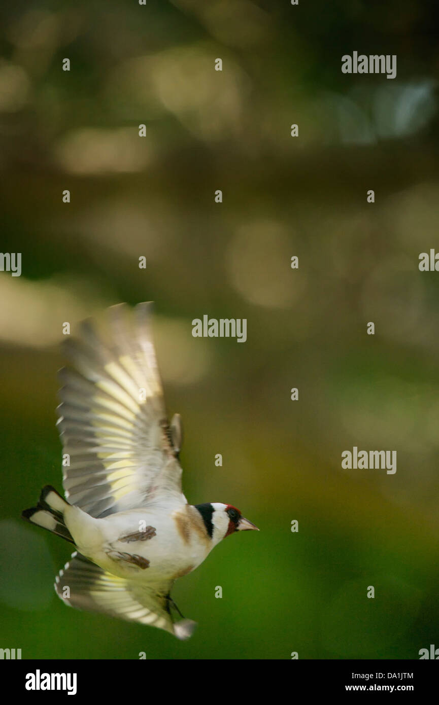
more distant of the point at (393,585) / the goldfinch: The point at (393,585).
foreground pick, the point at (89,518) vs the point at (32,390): The point at (89,518).
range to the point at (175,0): 75 centimetres.
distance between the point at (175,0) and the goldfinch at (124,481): 37 centimetres.
